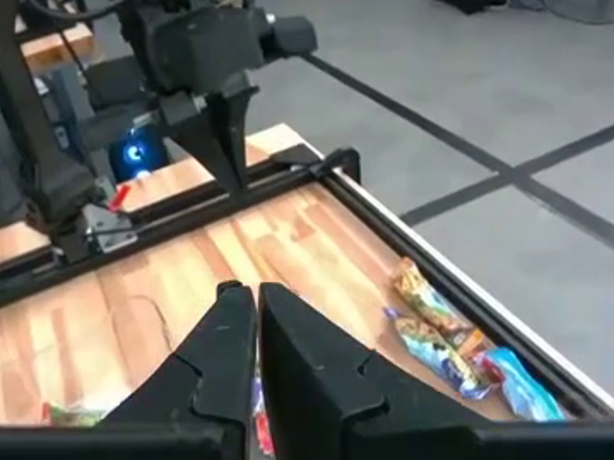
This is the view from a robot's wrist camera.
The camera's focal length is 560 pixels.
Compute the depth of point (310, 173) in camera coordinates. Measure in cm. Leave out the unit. 83.9
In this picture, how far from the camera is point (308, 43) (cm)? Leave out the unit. 41.0
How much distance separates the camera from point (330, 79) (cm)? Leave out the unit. 306.2
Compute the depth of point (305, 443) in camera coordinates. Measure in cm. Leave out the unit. 7.7
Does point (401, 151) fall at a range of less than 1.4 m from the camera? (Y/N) N
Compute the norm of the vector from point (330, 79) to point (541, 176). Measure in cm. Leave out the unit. 127.4
